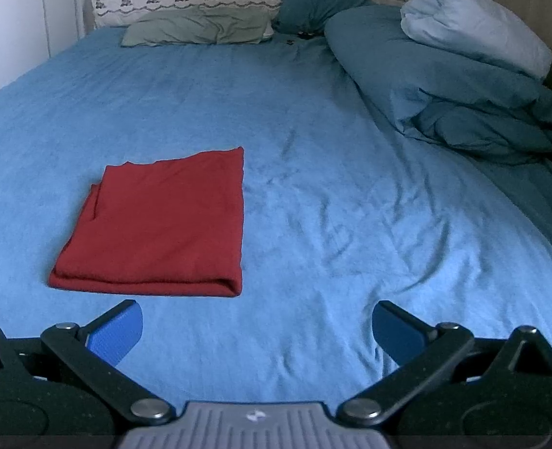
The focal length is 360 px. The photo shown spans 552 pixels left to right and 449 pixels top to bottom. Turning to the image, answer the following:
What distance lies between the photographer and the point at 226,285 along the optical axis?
0.42 metres

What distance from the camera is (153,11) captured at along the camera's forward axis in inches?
61.06

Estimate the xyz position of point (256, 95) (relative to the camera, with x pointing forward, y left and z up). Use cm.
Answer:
(99.2, 5.4, 37.1)

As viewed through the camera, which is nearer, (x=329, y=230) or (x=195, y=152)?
(x=329, y=230)

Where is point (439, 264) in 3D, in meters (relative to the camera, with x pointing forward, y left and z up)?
(0.496, -0.243, -0.058)

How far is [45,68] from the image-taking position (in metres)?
1.10

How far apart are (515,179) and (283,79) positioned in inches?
30.69

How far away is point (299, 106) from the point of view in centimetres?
93.9

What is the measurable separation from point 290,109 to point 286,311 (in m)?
0.64

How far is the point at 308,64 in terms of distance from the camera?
1.31 meters

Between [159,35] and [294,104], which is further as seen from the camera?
[159,35]

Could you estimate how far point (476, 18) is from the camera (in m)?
0.65

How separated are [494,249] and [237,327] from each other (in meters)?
0.43

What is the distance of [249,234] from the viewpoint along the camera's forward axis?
1.659 feet

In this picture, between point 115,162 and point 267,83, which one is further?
point 267,83

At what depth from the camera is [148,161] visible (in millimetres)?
648

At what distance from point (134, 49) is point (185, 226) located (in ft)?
4.04

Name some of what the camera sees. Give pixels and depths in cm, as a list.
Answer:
- bunched teal duvet (458, 85): 67.9 cm
- pale blue blanket (477, 26): 65.1 cm
